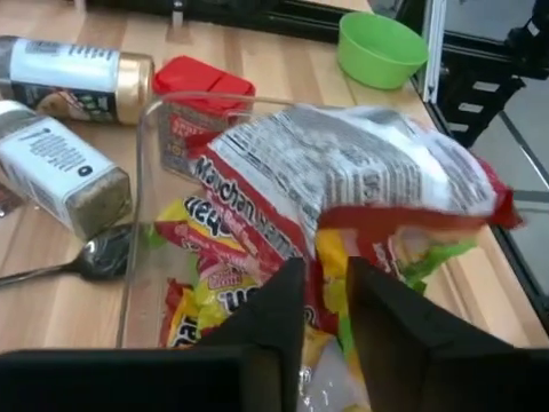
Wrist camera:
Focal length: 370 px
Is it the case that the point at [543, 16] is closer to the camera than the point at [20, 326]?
no
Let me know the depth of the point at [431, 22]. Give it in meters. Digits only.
0.465
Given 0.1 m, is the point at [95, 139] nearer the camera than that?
no
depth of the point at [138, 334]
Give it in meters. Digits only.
0.230
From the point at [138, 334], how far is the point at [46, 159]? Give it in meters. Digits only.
0.126
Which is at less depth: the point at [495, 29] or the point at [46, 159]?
point at [46, 159]
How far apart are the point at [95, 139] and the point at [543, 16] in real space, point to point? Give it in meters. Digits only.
0.639
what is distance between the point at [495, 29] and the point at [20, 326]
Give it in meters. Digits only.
3.632
